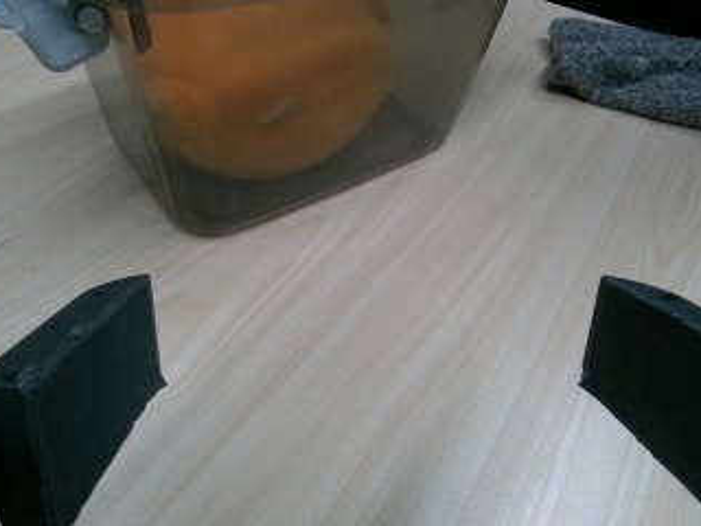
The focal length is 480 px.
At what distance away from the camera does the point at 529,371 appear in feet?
0.70

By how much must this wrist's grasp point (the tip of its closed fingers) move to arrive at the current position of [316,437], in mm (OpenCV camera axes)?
(-18, 61, 70)

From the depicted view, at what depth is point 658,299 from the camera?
2.93 inches

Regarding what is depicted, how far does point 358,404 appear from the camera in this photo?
19.4 centimetres

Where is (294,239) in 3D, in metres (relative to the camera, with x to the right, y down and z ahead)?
(-0.030, -0.012, 0.251)

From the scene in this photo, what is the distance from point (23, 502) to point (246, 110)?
16.9 cm

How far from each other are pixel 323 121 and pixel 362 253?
69 millimetres

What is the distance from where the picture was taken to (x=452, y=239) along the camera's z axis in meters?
0.27

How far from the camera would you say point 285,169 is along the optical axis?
238 mm

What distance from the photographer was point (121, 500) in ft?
0.52

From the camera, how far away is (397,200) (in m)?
0.28

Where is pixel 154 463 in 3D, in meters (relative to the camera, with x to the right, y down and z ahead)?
(-0.071, 0.073, 0.169)

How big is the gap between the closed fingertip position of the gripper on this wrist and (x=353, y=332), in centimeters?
10.7

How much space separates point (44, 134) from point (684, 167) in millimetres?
428

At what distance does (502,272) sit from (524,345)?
0.04 m

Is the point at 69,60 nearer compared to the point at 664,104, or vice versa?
the point at 69,60

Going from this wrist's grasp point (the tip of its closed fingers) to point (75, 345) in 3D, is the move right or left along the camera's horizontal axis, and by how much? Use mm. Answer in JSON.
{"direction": "left", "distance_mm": 44}

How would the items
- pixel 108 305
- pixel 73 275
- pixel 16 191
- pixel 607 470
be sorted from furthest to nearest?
pixel 16 191, pixel 73 275, pixel 607 470, pixel 108 305

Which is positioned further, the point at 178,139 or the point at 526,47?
the point at 526,47

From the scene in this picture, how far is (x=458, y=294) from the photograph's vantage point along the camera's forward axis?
9.40 inches

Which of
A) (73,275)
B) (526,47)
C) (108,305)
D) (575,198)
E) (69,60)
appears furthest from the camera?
(526,47)

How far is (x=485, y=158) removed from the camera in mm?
319

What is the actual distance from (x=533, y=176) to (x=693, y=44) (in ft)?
0.79

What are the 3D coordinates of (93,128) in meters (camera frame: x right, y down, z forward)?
(-0.166, -0.087, 0.297)

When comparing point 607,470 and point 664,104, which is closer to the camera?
point 607,470

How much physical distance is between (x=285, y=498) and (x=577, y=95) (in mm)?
379

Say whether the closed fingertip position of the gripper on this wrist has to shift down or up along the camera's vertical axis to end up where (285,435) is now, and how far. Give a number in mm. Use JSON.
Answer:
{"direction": "down", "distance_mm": 60}
